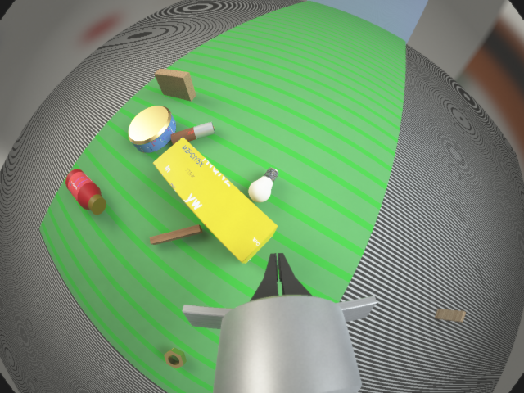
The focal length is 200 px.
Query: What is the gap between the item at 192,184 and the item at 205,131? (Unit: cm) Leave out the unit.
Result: 4
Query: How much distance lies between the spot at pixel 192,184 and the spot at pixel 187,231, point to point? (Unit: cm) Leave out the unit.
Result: 7
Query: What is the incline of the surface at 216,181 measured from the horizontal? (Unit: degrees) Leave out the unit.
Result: 0
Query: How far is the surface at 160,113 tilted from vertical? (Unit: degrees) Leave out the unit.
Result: 90
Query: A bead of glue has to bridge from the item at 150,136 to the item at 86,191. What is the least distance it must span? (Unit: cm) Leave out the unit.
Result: 9
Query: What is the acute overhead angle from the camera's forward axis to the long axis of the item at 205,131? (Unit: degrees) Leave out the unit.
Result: 68
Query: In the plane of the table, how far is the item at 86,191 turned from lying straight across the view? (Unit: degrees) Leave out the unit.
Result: 27
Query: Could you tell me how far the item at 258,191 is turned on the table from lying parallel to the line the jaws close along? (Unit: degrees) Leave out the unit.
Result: 56
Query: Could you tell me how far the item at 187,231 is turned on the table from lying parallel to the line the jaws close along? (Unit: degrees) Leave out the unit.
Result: 16
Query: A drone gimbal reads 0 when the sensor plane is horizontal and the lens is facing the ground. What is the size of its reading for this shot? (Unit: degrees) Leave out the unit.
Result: 20
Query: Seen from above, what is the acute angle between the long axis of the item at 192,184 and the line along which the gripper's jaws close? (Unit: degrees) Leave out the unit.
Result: 45
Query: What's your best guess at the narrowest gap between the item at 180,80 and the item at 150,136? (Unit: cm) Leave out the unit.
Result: 5
